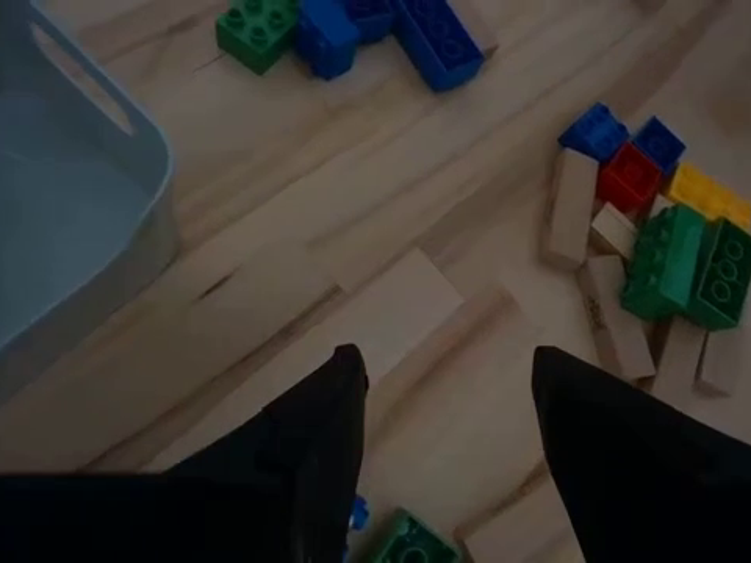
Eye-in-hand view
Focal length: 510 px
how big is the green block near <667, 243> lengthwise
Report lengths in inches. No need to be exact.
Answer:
3 in
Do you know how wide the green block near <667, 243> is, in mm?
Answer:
35 mm
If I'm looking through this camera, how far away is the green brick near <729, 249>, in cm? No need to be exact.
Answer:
31 cm
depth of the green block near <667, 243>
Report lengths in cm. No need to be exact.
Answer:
29 cm
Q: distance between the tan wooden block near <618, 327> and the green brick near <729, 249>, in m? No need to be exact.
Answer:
0.09 m
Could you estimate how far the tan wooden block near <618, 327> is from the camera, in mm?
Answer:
298 mm
